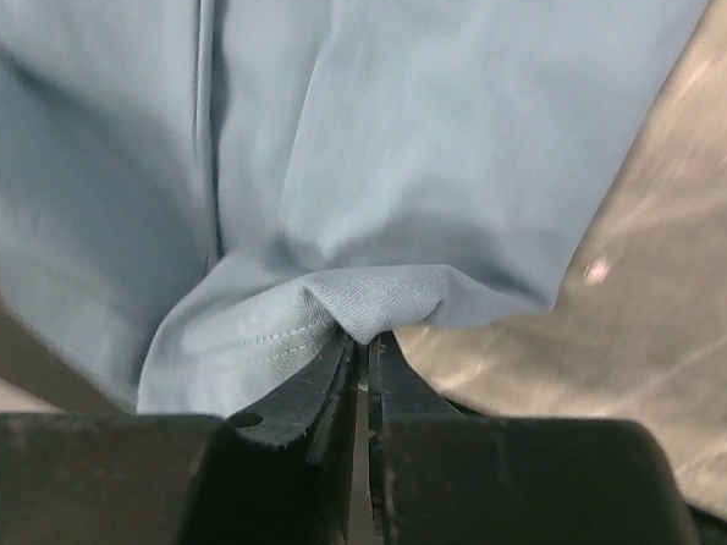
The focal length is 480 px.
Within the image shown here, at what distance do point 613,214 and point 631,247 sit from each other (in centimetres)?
1.3

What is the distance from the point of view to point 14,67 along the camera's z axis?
198 mm

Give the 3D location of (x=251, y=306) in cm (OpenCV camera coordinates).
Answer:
(-3.5, 1.0, 15.1)

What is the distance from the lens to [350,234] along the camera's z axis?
7.12 inches

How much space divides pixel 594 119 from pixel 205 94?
0.456 ft

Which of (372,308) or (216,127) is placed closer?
(372,308)

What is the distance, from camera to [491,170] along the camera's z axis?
154mm

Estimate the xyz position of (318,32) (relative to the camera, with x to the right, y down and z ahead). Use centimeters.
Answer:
(-1.5, -8.1, 16.3)

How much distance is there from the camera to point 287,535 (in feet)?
0.19

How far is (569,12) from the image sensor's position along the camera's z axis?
0.440 ft

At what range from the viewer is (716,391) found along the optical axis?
160 millimetres

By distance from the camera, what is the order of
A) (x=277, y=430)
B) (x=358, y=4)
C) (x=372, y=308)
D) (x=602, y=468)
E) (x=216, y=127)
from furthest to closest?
(x=216, y=127), (x=358, y=4), (x=372, y=308), (x=277, y=430), (x=602, y=468)

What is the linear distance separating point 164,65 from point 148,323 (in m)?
0.10

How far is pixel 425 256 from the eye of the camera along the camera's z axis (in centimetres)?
17.4

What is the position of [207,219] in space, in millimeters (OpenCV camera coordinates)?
(-65, -22, 202)

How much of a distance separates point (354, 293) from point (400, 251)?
0.173 ft

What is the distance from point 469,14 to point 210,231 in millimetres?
129

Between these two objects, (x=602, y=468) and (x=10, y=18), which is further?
(x=10, y=18)

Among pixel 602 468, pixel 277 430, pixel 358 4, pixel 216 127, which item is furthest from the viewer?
pixel 216 127

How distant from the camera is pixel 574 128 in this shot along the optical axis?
0.473ft

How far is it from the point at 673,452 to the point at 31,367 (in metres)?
0.32

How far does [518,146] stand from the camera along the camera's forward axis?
0.15 metres

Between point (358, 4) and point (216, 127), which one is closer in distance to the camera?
point (358, 4)
